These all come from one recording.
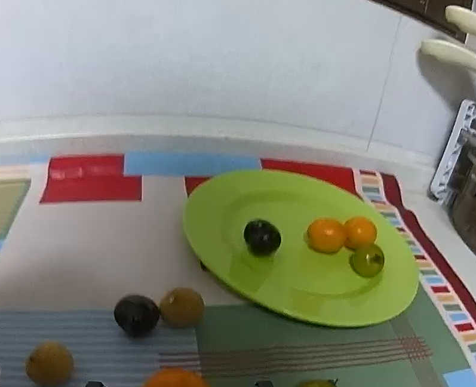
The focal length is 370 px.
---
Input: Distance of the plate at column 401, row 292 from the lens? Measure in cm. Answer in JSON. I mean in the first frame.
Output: {"estimate_cm": 28.0}
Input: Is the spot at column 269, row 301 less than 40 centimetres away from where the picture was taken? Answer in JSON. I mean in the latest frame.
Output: {"estimate": true}
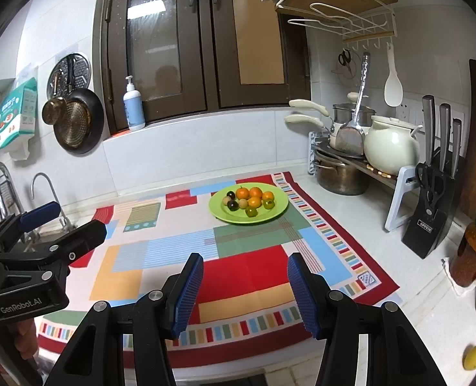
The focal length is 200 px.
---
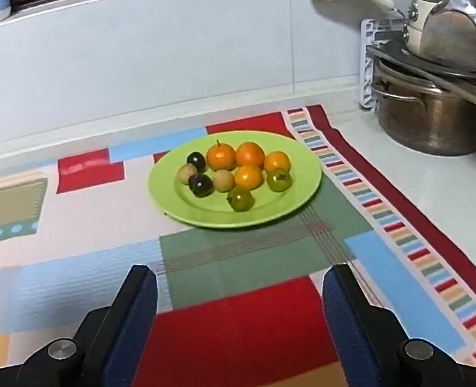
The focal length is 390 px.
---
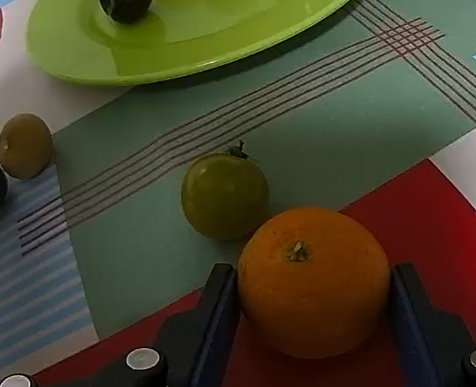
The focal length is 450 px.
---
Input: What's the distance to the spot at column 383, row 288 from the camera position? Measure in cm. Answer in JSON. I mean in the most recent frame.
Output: {"estimate_cm": 10.7}
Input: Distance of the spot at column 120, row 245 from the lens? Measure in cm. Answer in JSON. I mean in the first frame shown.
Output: {"estimate_cm": 29.5}
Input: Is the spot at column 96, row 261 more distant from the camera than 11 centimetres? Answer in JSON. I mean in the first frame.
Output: {"estimate": true}
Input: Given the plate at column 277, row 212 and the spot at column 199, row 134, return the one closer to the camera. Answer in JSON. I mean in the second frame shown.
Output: {"estimate": "plate at column 277, row 212"}
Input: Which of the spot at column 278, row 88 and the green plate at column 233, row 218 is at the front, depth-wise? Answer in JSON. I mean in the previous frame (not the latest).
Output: {"estimate": "green plate at column 233, row 218"}
